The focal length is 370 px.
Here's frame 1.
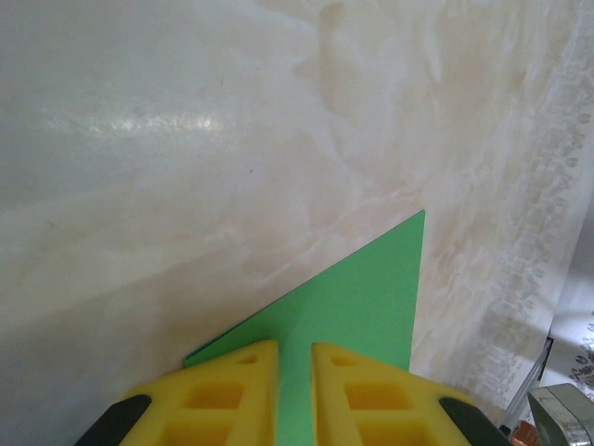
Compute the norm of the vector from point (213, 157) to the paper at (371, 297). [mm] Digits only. 77
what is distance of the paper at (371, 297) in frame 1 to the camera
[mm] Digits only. 121
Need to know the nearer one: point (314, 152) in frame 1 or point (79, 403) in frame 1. point (79, 403) in frame 1
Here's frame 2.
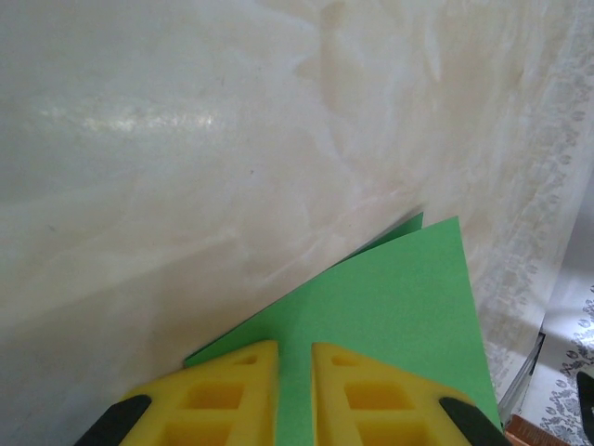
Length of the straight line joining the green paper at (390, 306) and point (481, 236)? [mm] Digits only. 102
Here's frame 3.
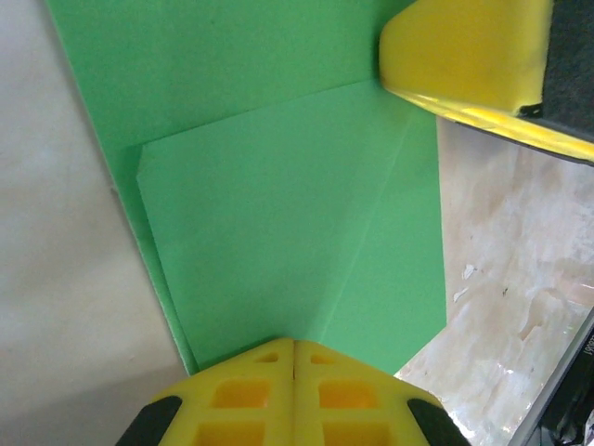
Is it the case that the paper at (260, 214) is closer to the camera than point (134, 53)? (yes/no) No
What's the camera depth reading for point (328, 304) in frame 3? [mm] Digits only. 100
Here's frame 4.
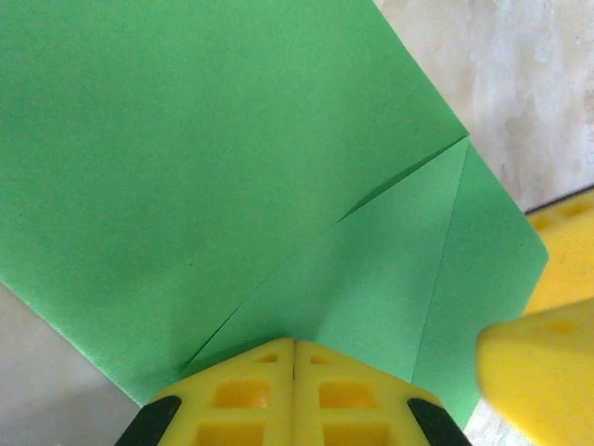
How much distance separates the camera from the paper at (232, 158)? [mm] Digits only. 78
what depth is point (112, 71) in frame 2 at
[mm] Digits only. 51
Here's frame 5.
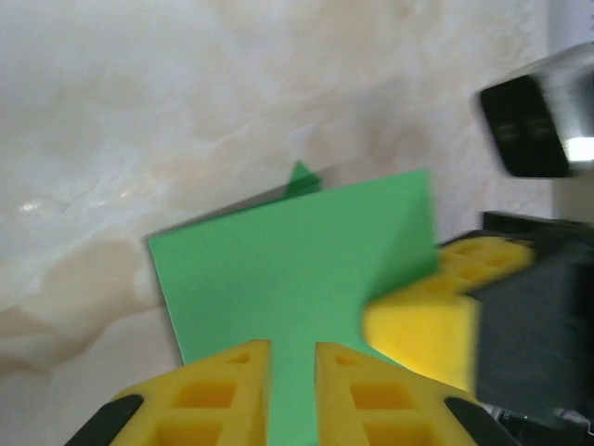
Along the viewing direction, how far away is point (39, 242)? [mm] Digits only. 89
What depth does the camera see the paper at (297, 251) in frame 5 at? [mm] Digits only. 122
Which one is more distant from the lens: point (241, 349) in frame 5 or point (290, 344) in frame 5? point (290, 344) in frame 5
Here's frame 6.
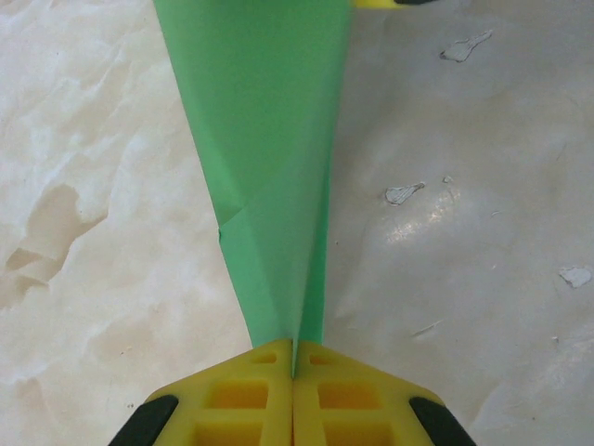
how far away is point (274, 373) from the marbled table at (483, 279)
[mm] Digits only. 72
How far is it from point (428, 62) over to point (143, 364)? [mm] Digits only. 140
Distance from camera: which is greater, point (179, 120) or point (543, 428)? point (179, 120)
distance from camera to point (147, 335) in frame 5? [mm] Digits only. 109
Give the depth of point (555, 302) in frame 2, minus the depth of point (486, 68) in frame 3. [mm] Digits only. 497
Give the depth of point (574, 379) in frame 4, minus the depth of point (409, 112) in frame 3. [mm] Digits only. -53
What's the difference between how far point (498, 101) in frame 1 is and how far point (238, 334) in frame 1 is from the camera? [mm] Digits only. 73
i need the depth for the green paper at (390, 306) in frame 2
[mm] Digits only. 123
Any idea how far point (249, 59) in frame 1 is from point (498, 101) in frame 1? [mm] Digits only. 134
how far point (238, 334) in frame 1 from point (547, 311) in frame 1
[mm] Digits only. 514
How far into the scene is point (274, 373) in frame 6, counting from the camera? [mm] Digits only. 73
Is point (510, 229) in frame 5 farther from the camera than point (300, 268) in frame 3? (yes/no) Yes
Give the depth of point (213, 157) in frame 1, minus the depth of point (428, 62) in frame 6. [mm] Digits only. -54
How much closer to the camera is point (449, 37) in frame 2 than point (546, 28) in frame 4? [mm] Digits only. 47
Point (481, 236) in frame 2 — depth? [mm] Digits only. 195
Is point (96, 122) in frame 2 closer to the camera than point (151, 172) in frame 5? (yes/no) Yes
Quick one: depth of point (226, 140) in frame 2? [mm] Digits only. 67
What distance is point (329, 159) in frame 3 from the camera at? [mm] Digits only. 91
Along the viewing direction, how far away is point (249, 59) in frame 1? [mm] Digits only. 66
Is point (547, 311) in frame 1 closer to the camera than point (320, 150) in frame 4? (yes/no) No
